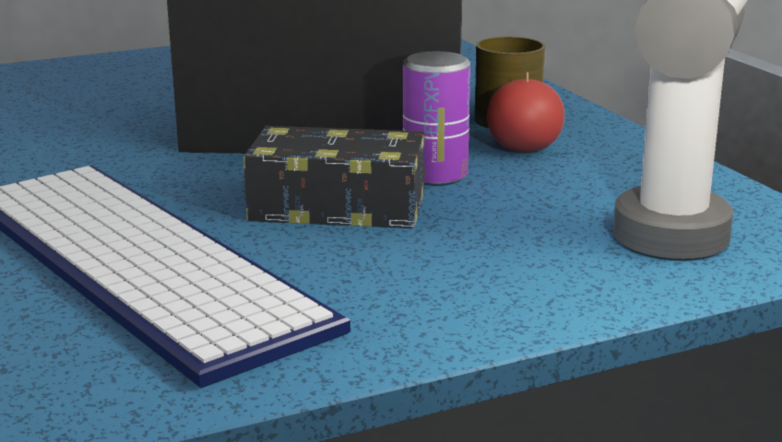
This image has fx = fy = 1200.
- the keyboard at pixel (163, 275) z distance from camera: 96 cm
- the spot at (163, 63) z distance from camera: 161 cm
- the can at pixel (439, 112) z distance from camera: 115 cm
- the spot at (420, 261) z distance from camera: 102 cm
